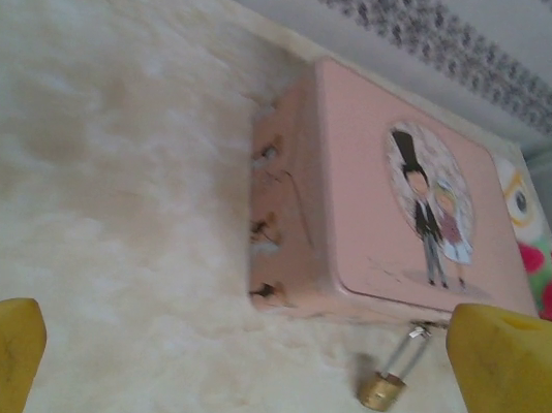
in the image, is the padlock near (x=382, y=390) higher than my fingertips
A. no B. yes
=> A
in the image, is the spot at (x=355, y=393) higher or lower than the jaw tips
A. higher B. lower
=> B
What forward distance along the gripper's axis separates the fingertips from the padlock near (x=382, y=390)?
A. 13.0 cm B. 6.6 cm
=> A
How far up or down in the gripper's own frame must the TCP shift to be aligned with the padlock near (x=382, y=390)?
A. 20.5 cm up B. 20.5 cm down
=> B
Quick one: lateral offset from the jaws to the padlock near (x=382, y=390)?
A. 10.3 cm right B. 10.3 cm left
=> A
